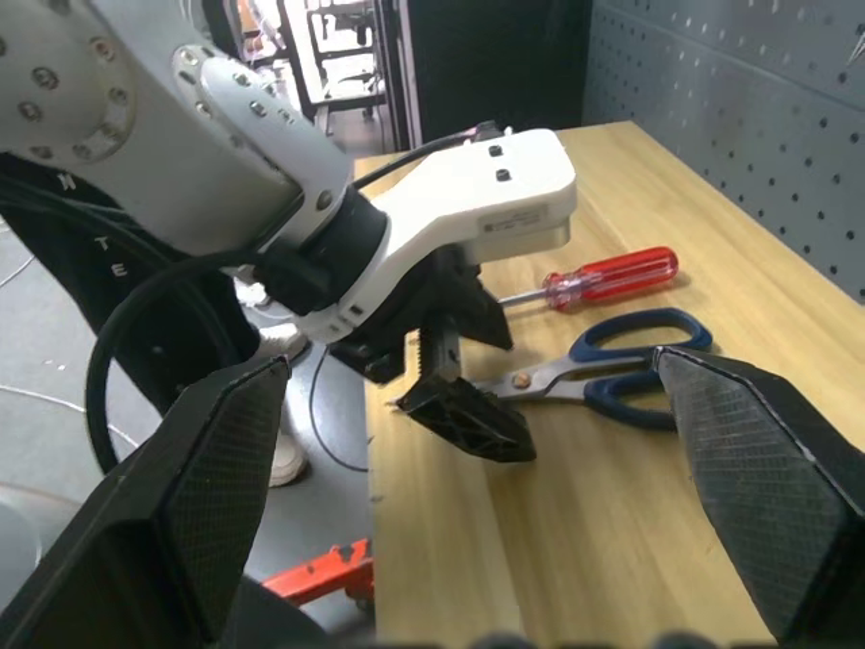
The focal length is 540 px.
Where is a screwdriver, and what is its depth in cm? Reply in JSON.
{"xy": [631, 271], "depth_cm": 31.7}
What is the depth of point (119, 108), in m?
0.146
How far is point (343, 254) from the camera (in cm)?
18.8
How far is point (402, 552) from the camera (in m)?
0.220
